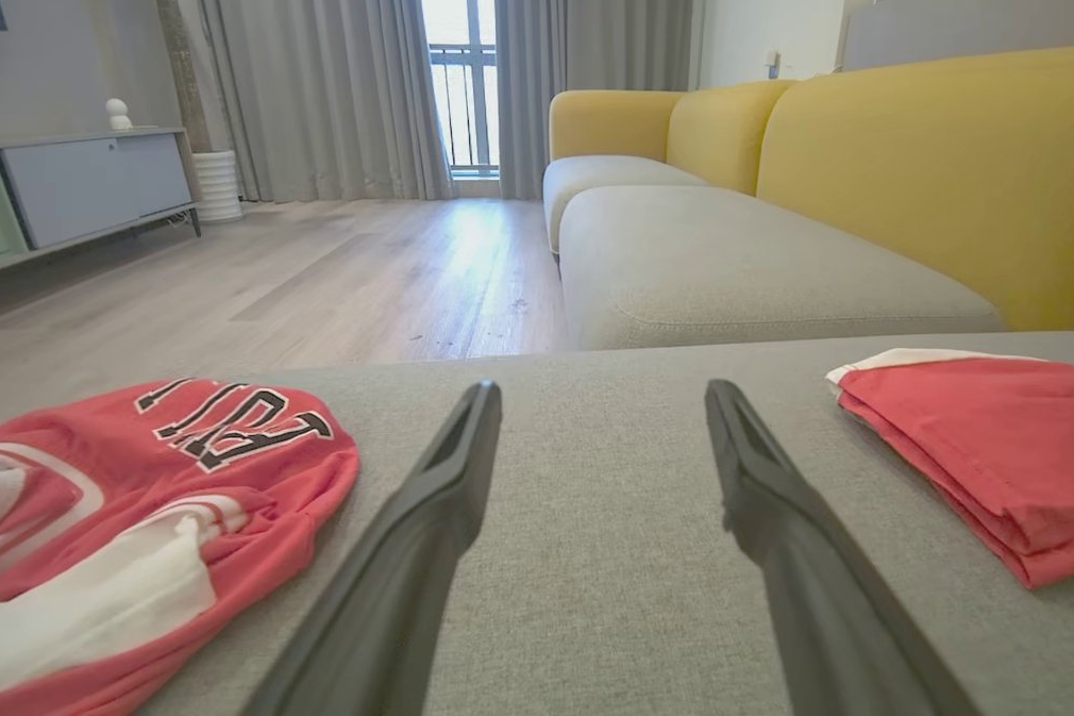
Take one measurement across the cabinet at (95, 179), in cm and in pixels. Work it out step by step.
Physical size ≈ 34.1 cm
Opposite edges: (85, 138), (108, 231)
Size in pixels = √((108 − 85)² + (231 − 138)²) = 96 px
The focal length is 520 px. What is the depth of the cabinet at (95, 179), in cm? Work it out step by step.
Depth = focal length × physical size / size in pixels = 520 × 34.1 / 96 = 184.7 cm
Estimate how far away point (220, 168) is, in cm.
270.8
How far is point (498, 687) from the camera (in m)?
0.181
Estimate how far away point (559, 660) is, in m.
0.190
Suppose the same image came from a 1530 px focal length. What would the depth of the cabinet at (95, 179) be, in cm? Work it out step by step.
Depth = focal length × physical size / size in pixels = 1530 × 34.1 / 96 = 543.5 cm
